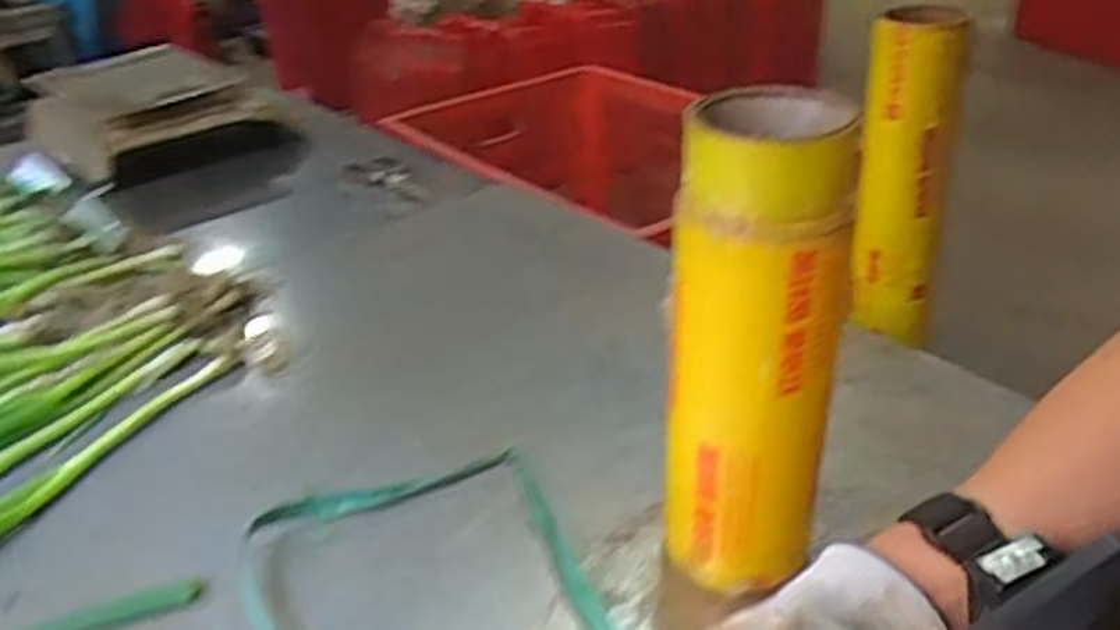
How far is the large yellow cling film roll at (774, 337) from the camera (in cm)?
54.9
